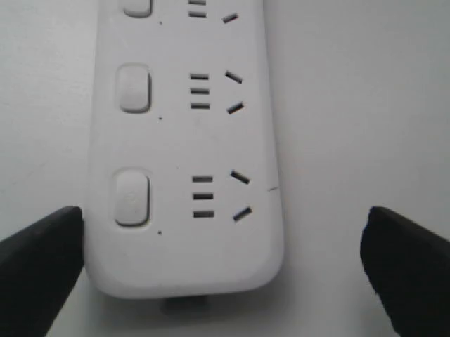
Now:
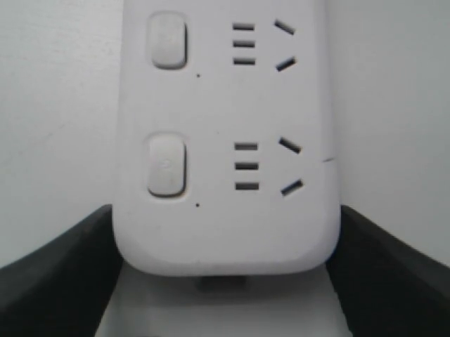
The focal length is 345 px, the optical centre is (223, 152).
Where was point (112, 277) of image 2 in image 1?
on the gripper
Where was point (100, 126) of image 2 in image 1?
[81, 167]
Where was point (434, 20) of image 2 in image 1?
[363, 78]
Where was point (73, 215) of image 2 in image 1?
hidden
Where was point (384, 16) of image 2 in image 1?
[322, 75]
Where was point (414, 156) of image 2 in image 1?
[348, 191]
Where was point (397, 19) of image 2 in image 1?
[332, 77]
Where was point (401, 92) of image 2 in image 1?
[337, 137]
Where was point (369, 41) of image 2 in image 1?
[310, 95]
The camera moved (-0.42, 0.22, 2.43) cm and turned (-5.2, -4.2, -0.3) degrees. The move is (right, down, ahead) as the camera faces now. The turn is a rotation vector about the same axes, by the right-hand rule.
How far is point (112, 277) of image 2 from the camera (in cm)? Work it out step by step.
Match in image 1: it moves with the camera, so can't triangulate
Estimated depth ≈ 8.9 cm
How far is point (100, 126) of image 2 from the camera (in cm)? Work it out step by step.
Match in image 1: (81, 167)
Lens distortion: small
With the camera's turn undone = (81, 167) rotated by (5.2, 4.2, 0.3) degrees = (110, 135)
Disparity in x = 110 − 100 = 10 px
Pixels from centre = 110 − 223 = -113 px
Depth = (focal length × move right − pixels from centre × move ahead) / disparity = (345 × (-0.42) − (-113) × 2.43) / 10 = (-144.9 − (-274.59)) / 10 = 129.69 / 10 = 13.0 cm
